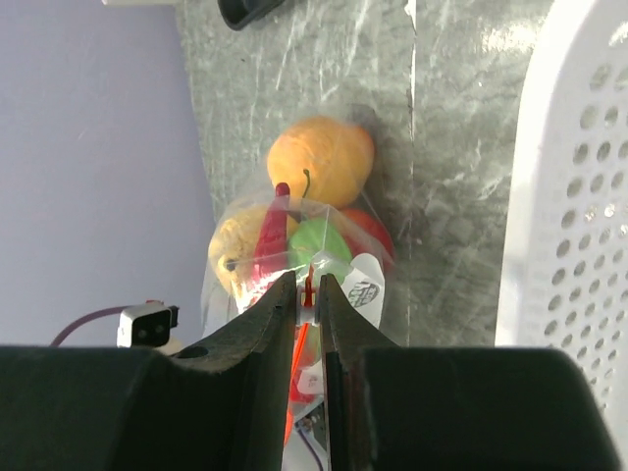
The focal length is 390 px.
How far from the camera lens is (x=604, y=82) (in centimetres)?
11.8

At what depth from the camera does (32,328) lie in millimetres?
645

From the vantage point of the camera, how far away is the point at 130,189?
67.3 cm

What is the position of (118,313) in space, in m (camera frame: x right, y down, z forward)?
(-0.380, 0.149, 0.715)

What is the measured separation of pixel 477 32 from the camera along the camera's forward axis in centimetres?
21.2

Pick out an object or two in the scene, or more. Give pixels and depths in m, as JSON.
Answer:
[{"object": "orange fruit", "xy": [319, 157], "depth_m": 0.255}]

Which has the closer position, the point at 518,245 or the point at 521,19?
the point at 518,245

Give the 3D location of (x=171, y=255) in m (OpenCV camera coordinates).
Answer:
(-0.291, 0.042, 0.743)

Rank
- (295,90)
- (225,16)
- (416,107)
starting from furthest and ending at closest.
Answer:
(225,16)
(295,90)
(416,107)

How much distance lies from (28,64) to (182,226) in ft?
1.101

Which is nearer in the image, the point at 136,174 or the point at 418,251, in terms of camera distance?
the point at 418,251

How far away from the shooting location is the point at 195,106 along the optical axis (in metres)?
0.643

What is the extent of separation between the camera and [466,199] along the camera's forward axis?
0.250 meters

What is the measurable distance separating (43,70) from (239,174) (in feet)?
1.081

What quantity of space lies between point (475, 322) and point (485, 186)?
9.9 cm

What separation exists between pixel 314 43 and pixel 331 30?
27 millimetres

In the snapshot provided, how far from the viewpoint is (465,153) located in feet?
0.790

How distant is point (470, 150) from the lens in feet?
0.779
